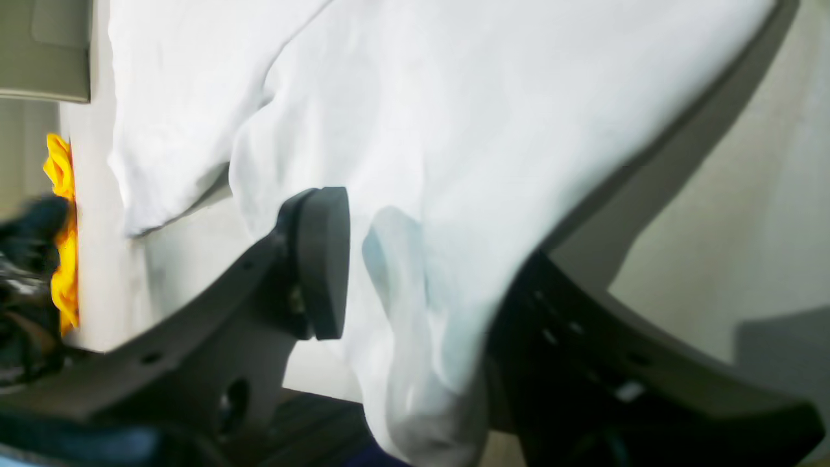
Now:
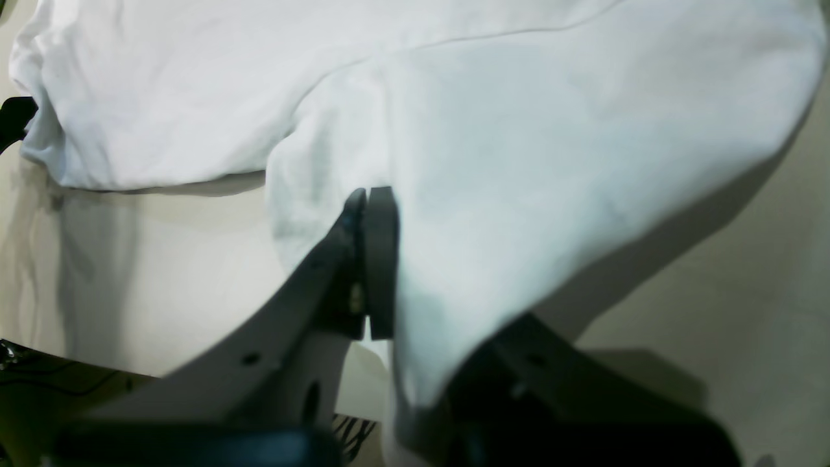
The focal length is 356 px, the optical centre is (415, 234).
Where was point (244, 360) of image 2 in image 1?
on the gripper
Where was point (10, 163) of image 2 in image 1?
[117, 216]
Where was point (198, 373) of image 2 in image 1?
on the gripper
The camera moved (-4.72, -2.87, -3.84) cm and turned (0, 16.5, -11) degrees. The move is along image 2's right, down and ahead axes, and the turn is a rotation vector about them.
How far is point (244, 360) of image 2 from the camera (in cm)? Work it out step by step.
In image 1: it moves with the camera, so can't triangulate
Depth by eye ~ 5.8 cm
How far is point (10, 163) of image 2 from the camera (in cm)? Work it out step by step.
In image 1: (117, 216)
Lens distortion: too large to triangulate
Depth by eye ~ 33.5 cm
